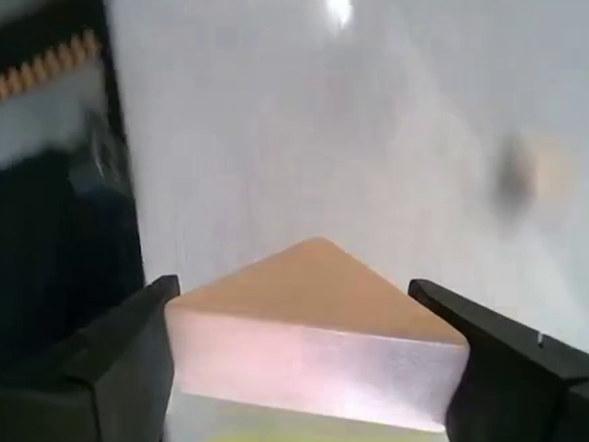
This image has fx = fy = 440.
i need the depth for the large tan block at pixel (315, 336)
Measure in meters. The depth is 0.083 m.
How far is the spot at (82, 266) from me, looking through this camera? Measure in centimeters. About 35.3 cm.
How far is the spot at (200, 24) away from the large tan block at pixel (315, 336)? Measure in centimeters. Looks like 42.4 cm.
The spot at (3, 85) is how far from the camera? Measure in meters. Somewhere near 0.478 m.
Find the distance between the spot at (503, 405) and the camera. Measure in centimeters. It's 7.4 cm away.
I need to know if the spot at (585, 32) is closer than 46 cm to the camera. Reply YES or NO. YES.
